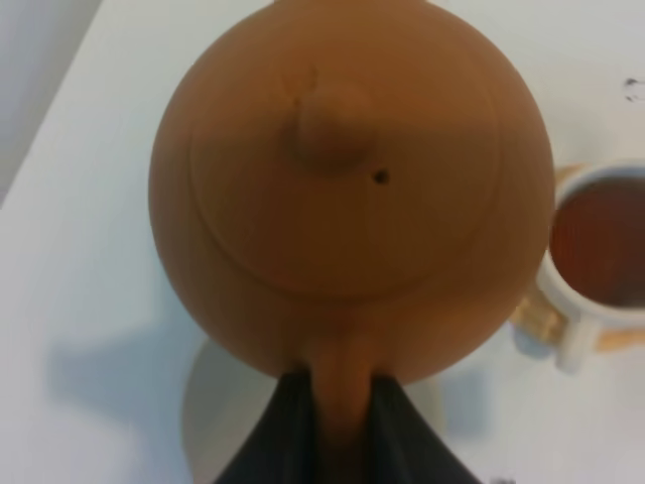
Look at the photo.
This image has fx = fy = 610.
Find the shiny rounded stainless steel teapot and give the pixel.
no shiny rounded stainless steel teapot in this image
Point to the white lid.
no white lid in view
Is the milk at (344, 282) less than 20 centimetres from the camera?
not in this picture
